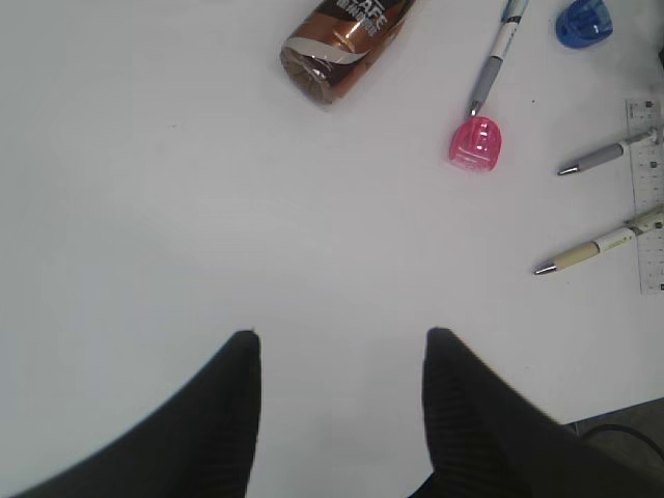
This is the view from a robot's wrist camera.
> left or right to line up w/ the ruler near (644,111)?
Right
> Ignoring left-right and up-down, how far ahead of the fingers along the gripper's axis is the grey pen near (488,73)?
33.3 cm
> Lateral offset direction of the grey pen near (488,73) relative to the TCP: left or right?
Right
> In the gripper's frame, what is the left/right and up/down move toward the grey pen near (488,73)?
Right 12.1 cm and up 4.4 cm
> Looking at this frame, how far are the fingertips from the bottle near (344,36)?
28.9 cm
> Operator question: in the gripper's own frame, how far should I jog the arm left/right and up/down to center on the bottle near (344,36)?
Right 0.5 cm and up 7.2 cm
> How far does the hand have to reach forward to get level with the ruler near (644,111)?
34.0 cm
